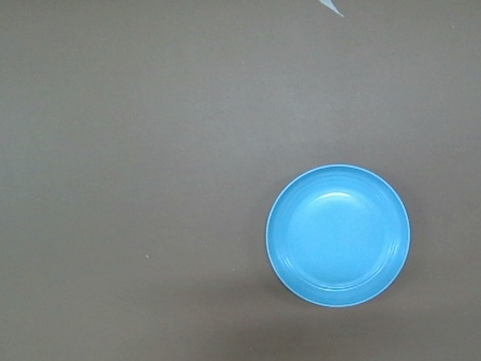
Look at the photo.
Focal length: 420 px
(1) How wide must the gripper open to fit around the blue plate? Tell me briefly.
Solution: Around 198 mm, I'd say.
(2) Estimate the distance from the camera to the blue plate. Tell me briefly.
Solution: 588 mm or so.
